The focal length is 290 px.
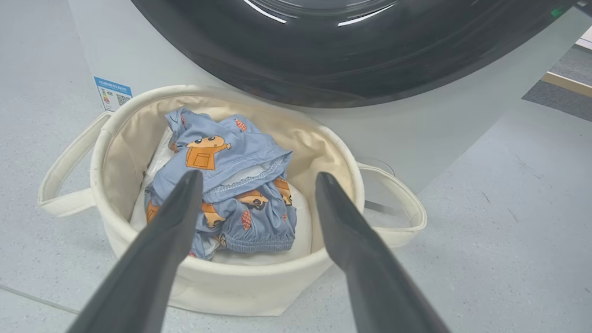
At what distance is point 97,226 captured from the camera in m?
0.43

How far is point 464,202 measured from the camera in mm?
671

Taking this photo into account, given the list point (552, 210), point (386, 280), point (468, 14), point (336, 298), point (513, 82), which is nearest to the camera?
point (386, 280)

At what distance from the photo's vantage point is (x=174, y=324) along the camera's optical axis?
384 millimetres

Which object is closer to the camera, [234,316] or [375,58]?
[375,58]

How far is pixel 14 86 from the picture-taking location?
560 millimetres

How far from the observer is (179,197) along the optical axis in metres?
0.09

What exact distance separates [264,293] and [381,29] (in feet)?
1.04

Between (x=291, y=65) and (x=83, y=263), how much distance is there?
0.41 metres

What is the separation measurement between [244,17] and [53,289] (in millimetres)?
444

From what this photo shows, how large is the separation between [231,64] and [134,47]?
164mm

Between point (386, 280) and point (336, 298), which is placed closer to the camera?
point (386, 280)

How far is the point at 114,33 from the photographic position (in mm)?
365

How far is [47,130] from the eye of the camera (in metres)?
0.52

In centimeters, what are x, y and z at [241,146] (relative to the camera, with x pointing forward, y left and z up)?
(32.0, 6.2, 2.2)

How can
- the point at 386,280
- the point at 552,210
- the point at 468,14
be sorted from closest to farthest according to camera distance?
the point at 386,280, the point at 468,14, the point at 552,210

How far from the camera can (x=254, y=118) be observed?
414 millimetres

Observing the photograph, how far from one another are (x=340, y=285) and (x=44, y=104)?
27.46 inches

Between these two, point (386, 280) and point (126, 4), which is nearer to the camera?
point (386, 280)

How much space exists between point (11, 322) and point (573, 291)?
0.95 m

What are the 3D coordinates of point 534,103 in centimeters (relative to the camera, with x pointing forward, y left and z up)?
(105.6, -84.0, 22.4)

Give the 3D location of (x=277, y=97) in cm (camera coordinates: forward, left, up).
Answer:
(36.1, 2.5, 8.8)

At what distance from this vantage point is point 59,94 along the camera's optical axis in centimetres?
57.9
